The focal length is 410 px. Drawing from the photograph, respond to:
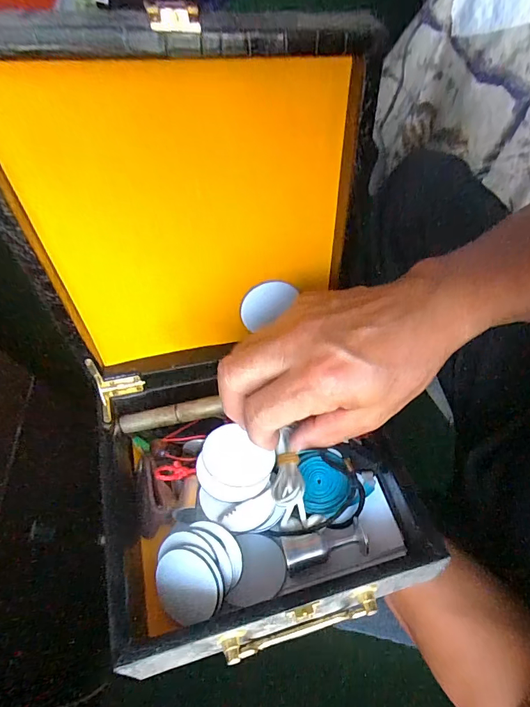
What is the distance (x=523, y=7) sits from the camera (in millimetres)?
511

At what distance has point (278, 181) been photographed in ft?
0.923

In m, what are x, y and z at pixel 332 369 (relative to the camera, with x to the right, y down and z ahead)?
(0.038, 0.014, 0.220)

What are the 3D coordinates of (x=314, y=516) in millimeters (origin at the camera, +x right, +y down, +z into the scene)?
(37, 119, 269)

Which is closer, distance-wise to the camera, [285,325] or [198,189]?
[285,325]

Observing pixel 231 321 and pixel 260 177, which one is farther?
pixel 231 321

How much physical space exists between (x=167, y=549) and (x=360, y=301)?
196 mm

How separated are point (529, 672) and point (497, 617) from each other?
3.8cm

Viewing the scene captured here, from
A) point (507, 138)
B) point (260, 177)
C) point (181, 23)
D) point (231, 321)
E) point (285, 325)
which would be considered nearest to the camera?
point (181, 23)

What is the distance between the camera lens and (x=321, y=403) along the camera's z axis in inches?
8.83

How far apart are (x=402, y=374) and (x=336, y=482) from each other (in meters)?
0.102

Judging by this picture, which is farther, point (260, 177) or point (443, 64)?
point (443, 64)

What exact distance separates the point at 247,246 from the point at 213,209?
0.032 metres

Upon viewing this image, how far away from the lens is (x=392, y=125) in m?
0.638

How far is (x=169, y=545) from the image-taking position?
0.255 metres

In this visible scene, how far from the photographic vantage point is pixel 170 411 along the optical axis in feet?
1.076

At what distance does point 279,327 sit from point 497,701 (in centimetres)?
29.0

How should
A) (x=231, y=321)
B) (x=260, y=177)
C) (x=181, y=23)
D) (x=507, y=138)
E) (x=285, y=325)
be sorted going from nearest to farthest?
(x=181, y=23), (x=285, y=325), (x=260, y=177), (x=231, y=321), (x=507, y=138)

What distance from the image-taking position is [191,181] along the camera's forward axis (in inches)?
10.92

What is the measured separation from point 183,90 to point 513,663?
0.381 meters

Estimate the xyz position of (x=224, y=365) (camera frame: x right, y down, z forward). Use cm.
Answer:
(-2.0, 1.4, 25.4)

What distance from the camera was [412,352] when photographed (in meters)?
0.229

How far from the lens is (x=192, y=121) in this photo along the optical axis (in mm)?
250
